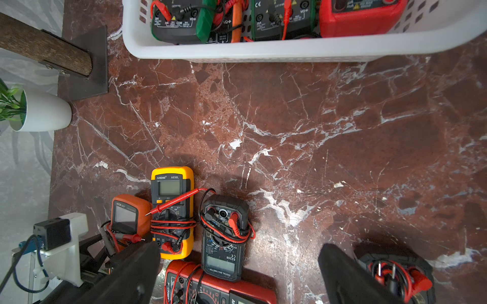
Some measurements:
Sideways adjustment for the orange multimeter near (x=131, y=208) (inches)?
left 7.7in
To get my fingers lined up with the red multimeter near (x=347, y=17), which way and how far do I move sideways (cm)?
right 10.7cm
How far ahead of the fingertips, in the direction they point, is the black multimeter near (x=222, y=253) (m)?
approx. 0.102m
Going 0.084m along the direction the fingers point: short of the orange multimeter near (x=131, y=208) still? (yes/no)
yes
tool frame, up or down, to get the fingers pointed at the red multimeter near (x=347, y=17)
up
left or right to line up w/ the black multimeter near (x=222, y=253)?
left
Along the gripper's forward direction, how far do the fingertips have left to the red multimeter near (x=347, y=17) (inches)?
approx. 5.8in
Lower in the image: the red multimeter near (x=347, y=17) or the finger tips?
the finger tips
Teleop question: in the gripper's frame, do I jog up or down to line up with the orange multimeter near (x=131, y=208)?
down
